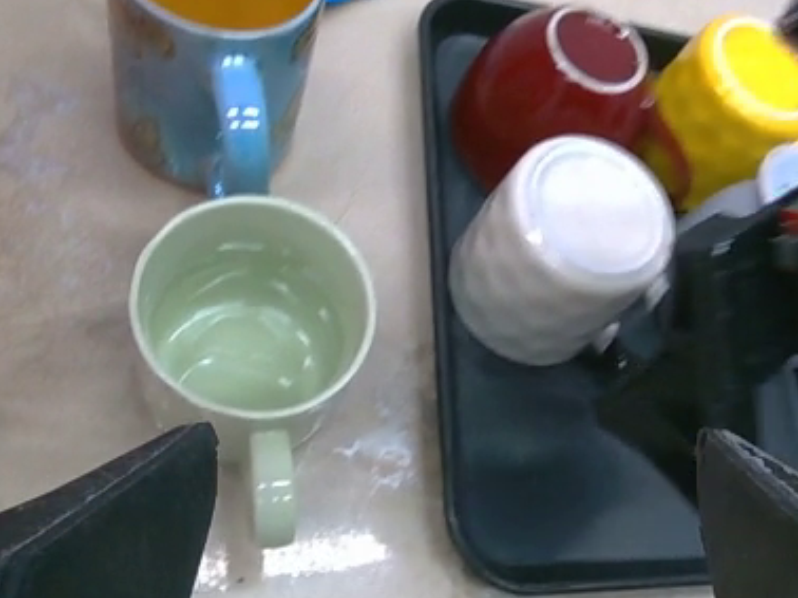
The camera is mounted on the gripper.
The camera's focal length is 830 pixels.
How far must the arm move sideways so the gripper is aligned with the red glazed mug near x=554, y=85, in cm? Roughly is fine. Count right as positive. 4
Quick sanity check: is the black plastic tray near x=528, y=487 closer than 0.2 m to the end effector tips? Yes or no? no
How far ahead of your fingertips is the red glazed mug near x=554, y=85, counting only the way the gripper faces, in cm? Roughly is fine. 28
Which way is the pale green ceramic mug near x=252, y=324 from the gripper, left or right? left
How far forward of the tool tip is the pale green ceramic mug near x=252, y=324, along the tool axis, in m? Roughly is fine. 0.17
